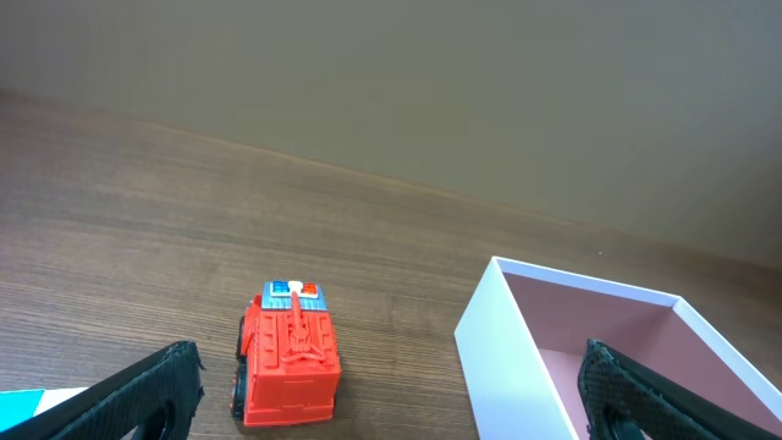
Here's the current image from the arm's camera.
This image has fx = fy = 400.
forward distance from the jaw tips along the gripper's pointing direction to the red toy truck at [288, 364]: 8.7 cm
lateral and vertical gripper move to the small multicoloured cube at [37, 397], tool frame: left by 15.9 cm and down by 7.8 cm
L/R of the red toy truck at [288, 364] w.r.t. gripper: left
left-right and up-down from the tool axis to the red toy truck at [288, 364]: left by 5.5 cm and down by 9.2 cm
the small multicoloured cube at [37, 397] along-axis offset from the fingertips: 5.3 cm
